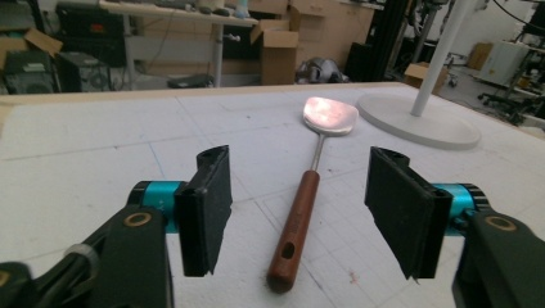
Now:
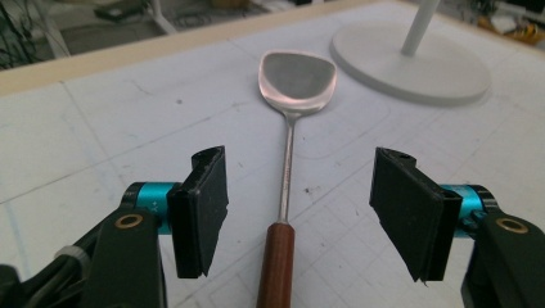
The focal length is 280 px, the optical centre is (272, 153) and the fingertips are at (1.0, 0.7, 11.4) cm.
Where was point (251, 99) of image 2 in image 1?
[296, 122]
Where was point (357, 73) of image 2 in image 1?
[374, 120]
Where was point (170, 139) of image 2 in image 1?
[242, 133]
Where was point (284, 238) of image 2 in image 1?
[309, 187]
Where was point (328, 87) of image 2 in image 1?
[351, 121]
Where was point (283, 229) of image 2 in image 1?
[311, 176]
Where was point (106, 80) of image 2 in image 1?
[201, 100]
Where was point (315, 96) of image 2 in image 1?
[341, 124]
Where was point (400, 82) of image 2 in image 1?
[406, 128]
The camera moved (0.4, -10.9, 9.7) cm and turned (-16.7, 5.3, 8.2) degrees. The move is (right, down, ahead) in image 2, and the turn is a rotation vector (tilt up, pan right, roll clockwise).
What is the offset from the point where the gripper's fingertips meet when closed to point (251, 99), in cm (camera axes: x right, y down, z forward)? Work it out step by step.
Same point in image 1: (296, 122)
Lens distortion: small
Without the rotation = (296, 122) rotated by (16.7, -5.3, -8.2) degrees = (260, 33)
Shift in y = 33 - 99 = -66 px
Pixels from centre = 33 - 153 = -120 px
Depth = (focal length * move down - pixels from centre * move ahead) / shift = (280 * (-10.9) - (-120) * 9.7) / (-66) = (-3052 - (-1164)) / (-66) = -1888 / (-66) = 28.6 cm
Right of the camera = (x - centre x) * depth / focal length = (251 - 272) * 28.6 / 280 = -2.1 cm
Down from the camera = (y - centre y) * depth / focal length = (99 - 153) * 28.6 / 280 = -5.5 cm
From the fingertips = (right, down, depth) - fingertips = (-2.1, -5.5, 28.6) - (1.0, 0.7, 11.4) = (-3.1, -6.2, 17.2) cm
Would closing now pinch that exact spot? no
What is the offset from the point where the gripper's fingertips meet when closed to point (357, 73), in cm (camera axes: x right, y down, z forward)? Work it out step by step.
Same point in image 1: (374, 120)
Lens distortion: small
Without the rotation = (374, 120) rotated by (16.7, -5.3, -8.2) degrees = (341, 20)
Shift in y = 20 - 73 = -53 px
Pixels from centre = 20 - 153 = -133 px
Depth = (focal length * move down - pixels from centre * move ahead) / shift = (280 * (-10.9) - (-133) * 9.7) / (-53) = (-3052 - (-1290.1)) / (-53) = -1761.9 / (-53) = 33.2 cm
Right of the camera ≈ 10.2 cm
Down from the camera ≈ -9.6 cm
From the fingertips = (right, down, depth) - fingertips = (10.2, -9.6, 33.2) - (1.0, 0.7, 11.4) = (9.2, -10.3, 21.8) cm
Would closing now pinch that exact spot? no
